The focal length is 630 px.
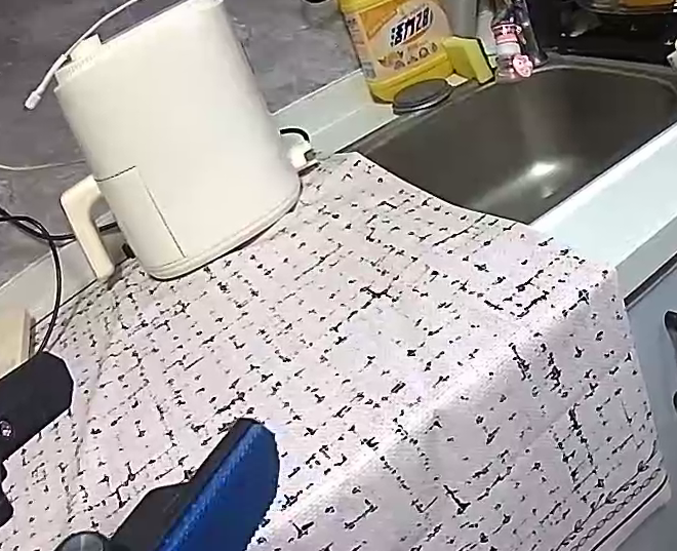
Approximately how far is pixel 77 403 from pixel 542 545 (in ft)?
1.442

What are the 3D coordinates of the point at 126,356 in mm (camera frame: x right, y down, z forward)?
(-213, 79, 598)

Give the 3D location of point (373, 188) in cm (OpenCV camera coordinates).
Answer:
(3.6, -8.9, 65.0)

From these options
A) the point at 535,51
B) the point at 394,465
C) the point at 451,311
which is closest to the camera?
the point at 394,465

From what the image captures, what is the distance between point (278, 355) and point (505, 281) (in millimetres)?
185

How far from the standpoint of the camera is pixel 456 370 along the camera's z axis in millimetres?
391

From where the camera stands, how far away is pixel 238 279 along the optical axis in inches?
24.58

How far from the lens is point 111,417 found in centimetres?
52.3

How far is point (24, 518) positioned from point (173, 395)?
179 mm

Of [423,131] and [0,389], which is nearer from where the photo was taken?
[0,389]

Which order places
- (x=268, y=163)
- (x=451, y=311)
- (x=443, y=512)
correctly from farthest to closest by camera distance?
(x=268, y=163) > (x=451, y=311) > (x=443, y=512)

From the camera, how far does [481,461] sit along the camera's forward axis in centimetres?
40.4

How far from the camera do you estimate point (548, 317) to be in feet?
1.305

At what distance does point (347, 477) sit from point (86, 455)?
0.253m

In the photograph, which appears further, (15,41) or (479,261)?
(15,41)

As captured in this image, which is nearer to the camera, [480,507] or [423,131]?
[480,507]

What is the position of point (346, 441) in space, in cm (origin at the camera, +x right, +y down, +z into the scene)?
(0.2, 10.3, 38.7)

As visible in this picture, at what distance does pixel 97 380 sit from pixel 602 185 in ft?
1.631

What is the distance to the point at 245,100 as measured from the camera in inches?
24.95

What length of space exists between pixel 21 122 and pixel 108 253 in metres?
0.223

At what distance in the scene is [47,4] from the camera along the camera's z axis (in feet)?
2.303

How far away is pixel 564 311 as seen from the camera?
0.400m

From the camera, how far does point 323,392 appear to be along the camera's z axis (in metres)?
0.435
